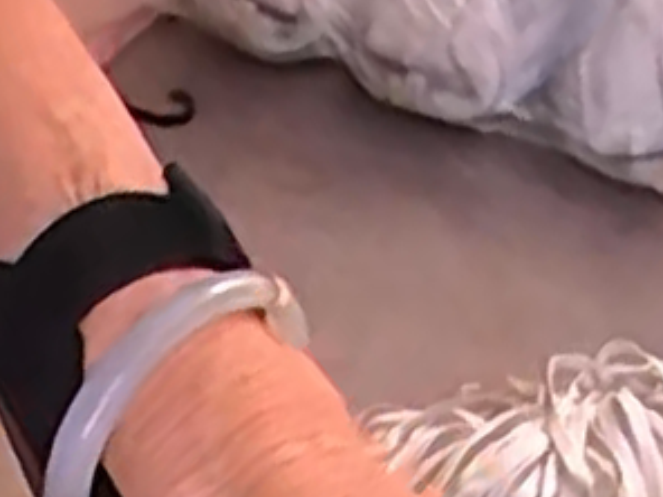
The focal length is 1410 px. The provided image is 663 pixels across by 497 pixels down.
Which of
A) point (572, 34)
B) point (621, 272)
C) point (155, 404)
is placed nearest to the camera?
point (155, 404)

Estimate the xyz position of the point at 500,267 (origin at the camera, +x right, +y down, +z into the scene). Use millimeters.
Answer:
(122, 14, 1014)

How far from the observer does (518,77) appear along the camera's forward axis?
111.2cm

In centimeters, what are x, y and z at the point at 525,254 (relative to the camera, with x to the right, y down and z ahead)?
(14.1, 0.4, 102.3)

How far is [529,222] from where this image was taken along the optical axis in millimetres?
1049

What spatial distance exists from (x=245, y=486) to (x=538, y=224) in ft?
2.655

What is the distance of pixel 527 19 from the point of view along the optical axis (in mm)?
1113

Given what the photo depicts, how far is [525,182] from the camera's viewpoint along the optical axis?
108.4 centimetres

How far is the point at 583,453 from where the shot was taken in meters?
0.610

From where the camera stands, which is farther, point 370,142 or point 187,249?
point 370,142

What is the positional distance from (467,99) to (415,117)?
4.6cm

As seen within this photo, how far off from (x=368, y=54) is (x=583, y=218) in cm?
23.2

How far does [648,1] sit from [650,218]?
0.210 meters

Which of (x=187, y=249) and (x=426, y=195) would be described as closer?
(x=187, y=249)

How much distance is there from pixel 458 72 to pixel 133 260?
845mm

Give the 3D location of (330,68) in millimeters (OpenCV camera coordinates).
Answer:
(-1, -154, 1197)

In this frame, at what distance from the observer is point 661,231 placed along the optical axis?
103.0cm

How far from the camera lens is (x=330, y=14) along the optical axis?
1140 millimetres

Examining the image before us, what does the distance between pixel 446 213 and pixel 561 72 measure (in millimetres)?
148

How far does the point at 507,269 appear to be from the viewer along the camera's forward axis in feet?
3.322

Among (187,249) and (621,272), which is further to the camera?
(621,272)

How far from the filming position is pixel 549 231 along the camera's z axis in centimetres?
103.5

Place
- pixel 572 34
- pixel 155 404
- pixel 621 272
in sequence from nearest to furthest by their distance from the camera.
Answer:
pixel 155 404, pixel 621 272, pixel 572 34
